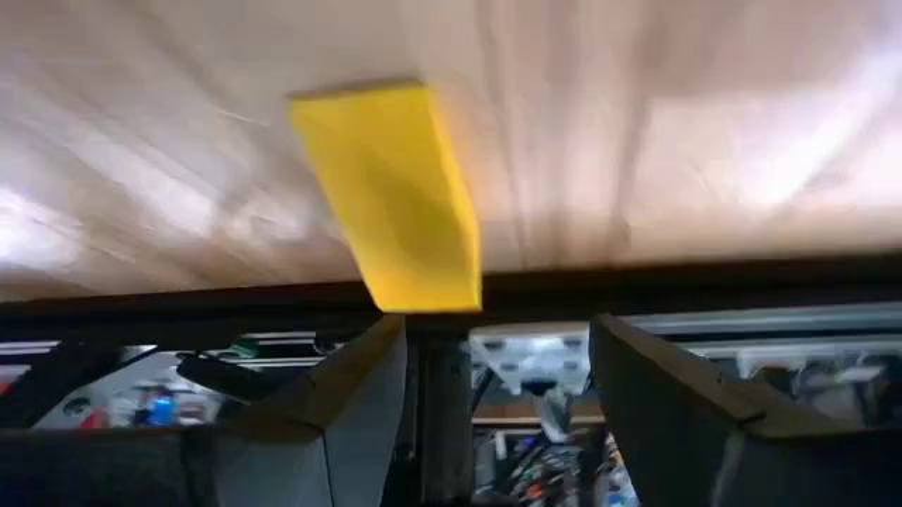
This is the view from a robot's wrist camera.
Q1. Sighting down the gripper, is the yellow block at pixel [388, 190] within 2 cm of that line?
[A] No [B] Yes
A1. A

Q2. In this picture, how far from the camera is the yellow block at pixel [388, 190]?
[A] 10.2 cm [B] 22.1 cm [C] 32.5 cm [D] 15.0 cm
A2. A

